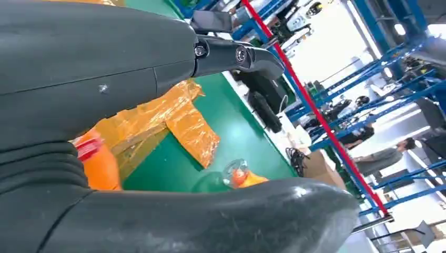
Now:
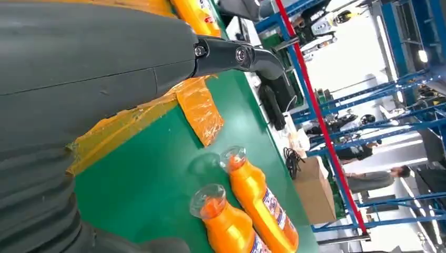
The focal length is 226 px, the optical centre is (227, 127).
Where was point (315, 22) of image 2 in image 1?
[290, 19]
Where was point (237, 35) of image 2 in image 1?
hidden
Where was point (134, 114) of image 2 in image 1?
[126, 152]
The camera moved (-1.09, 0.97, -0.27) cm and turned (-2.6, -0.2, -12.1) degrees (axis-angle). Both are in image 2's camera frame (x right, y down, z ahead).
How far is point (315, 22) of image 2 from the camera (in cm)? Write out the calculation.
Same point in image 1: (290, 19)
Lens distortion: small
Corrected for the turn = (290, 19) rotated by (2.6, 0.2, 12.1) degrees = (315, 22)
Parallax in x = 315 - 315 = 0 px, too small to triangulate
Estimated depth ≈ 311.7 cm
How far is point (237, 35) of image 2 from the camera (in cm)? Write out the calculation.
Same point in image 1: hidden, so can't triangulate
Estimated depth ≈ 85.3 cm
